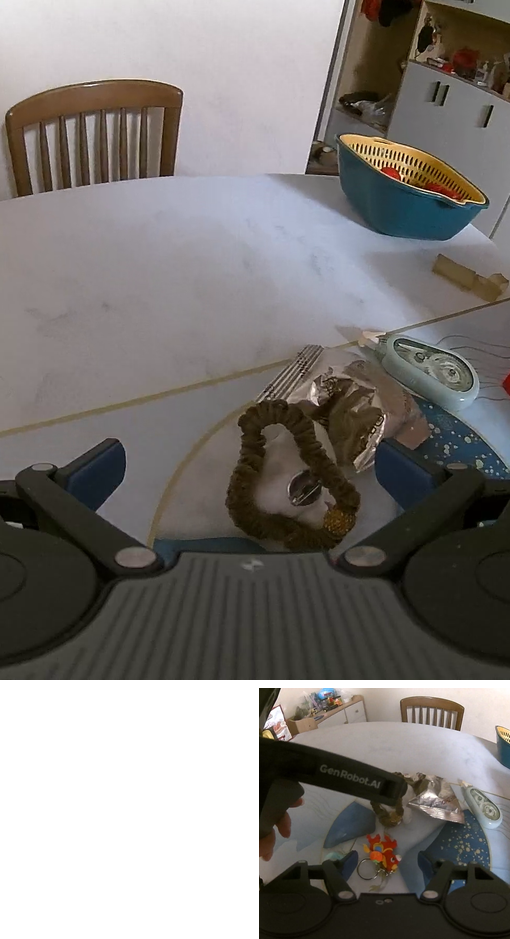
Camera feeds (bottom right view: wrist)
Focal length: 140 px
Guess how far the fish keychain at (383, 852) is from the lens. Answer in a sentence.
Along the camera's viewing axis, the fish keychain at (383, 852) is 0.171 m out.
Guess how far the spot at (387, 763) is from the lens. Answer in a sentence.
Along the camera's viewing axis, the spot at (387, 763) is 0.300 m out.
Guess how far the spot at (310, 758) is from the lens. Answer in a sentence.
Along the camera's viewing axis, the spot at (310, 758) is 0.069 m out.
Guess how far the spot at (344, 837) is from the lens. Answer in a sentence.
Along the camera's viewing axis, the spot at (344, 837) is 0.207 m out.
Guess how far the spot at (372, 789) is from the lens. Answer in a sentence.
Along the camera's viewing axis, the spot at (372, 789) is 0.094 m out.
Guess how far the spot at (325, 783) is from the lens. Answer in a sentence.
Along the camera's viewing axis, the spot at (325, 783) is 0.082 m out.
